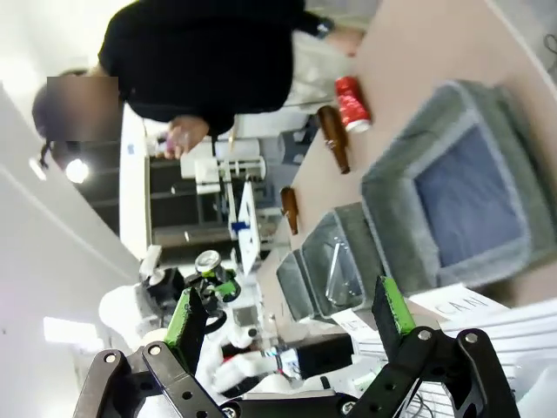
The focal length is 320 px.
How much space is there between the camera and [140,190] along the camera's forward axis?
17.172 ft

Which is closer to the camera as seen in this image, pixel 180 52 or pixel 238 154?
pixel 180 52

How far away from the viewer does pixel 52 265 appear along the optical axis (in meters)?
2.193

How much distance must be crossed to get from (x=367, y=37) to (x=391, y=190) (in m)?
0.365

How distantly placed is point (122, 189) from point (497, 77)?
582.1cm

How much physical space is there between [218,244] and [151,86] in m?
4.901

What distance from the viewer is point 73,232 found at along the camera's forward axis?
2.740 metres

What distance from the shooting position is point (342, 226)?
2.047ft

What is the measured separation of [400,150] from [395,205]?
0.122 meters

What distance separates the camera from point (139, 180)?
17.316ft

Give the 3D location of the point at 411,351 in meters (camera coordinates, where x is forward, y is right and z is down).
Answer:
(0.086, 0.040, 0.042)

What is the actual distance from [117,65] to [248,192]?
161.3 cm

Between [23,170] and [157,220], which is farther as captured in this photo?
[157,220]

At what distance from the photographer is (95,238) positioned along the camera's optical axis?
3.325 meters

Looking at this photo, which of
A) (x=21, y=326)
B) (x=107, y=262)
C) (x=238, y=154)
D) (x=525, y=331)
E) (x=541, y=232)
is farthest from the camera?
(x=238, y=154)

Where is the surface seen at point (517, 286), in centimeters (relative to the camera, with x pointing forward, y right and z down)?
(33.0, 31.1, 9.5)

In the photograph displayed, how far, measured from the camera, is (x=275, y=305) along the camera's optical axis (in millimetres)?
2284

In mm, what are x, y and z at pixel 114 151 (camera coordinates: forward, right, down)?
(5326, -3182, -1206)

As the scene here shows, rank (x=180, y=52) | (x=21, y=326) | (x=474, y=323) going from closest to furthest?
(x=474, y=323) < (x=180, y=52) < (x=21, y=326)

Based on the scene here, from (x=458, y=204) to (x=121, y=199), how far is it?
5674mm

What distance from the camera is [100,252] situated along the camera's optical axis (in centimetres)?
341.3

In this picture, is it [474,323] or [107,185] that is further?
[107,185]

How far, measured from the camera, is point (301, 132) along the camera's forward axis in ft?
9.618
